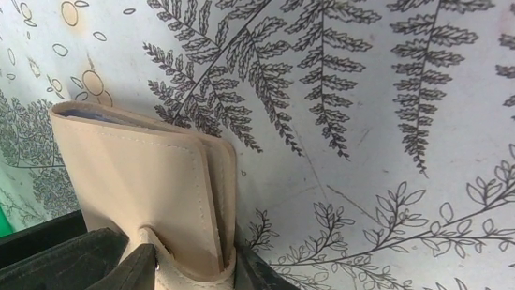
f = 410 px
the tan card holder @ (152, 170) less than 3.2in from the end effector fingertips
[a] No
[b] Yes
[b] Yes
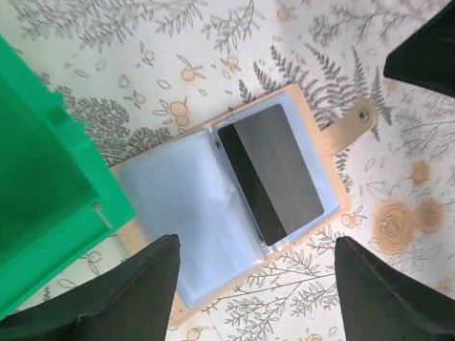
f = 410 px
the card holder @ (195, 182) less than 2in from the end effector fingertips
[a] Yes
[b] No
[b] No
